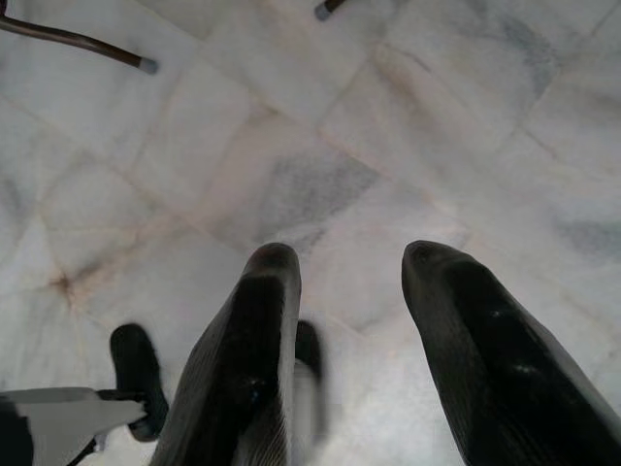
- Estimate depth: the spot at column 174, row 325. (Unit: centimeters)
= 68.7
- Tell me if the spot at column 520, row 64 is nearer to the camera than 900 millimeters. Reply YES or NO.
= YES.
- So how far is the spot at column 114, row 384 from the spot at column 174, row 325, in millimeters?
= 149
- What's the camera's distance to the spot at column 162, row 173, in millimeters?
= 719
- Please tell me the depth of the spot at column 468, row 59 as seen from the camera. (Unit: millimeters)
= 687
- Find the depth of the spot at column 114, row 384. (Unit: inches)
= 27.1
